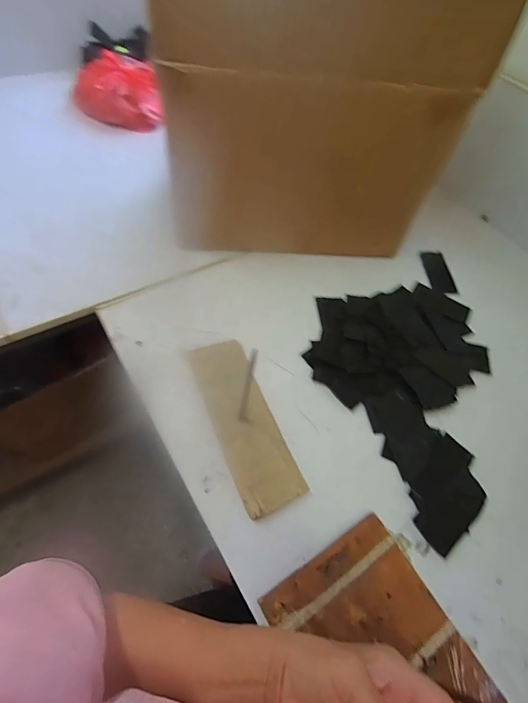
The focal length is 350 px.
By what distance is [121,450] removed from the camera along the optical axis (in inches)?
44.58

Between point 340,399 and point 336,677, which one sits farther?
point 340,399

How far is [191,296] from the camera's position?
2.041ft

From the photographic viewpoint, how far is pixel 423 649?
15.24 inches

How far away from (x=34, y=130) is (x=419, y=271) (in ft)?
3.80

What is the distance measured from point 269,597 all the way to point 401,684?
19.6 centimetres

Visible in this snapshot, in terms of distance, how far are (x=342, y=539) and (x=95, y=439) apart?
3.030ft

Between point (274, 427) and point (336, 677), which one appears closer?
point (336, 677)

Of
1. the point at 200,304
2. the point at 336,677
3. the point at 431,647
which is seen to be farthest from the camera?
the point at 200,304

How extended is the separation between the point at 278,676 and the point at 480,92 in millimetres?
684

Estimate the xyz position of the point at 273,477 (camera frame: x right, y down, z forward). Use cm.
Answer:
(1.3, 16.6, 46.2)

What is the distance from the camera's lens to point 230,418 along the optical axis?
1.584 ft

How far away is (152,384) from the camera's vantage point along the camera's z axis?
52.2 cm

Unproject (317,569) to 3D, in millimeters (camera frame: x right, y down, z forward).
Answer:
(64, 260, 417)

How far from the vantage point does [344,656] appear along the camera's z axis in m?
0.23

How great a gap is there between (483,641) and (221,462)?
36.6 centimetres

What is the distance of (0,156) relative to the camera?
1.01 metres

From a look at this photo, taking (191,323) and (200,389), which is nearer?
(200,389)

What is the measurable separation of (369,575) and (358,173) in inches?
23.59

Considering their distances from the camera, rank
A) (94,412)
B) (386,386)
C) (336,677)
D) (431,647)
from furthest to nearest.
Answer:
(94,412)
(386,386)
(431,647)
(336,677)

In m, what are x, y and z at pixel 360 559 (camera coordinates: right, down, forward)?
(0.119, 0.255, 0.430)

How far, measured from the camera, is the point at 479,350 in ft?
2.06

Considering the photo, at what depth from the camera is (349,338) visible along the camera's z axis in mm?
593
